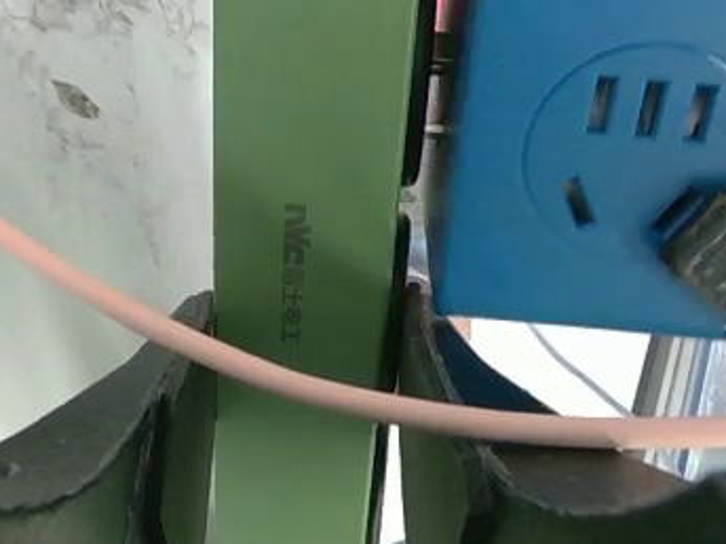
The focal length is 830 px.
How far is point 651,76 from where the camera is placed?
102 millimetres

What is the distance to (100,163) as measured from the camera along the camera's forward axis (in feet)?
0.593

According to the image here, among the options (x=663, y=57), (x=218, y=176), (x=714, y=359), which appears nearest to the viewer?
(x=663, y=57)

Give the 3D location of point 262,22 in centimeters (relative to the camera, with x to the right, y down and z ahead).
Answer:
(-1.4, -3.4, 11.0)

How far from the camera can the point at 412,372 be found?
0.115 metres

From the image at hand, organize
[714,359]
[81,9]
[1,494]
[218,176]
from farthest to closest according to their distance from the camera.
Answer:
[714,359], [81,9], [218,176], [1,494]

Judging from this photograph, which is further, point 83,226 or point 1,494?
point 83,226

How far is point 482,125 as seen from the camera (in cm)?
10.6

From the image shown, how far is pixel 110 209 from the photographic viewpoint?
0.604 feet

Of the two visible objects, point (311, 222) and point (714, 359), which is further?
point (714, 359)

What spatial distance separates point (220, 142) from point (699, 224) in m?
0.066

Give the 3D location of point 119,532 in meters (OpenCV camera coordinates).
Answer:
(-0.022, 0.023, 0.074)

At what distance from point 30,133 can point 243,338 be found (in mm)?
73

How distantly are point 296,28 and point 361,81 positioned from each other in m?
0.011

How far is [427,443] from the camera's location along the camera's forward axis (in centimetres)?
10.1

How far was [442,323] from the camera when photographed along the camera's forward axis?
12.5 centimetres

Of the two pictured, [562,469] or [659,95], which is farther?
[659,95]

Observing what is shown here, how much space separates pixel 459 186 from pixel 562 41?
23 millimetres

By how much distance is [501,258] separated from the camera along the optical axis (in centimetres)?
11.6

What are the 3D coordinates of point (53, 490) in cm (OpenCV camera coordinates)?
(-2.5, 1.7, 6.6)

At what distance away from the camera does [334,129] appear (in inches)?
4.56

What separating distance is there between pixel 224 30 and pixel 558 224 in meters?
0.053
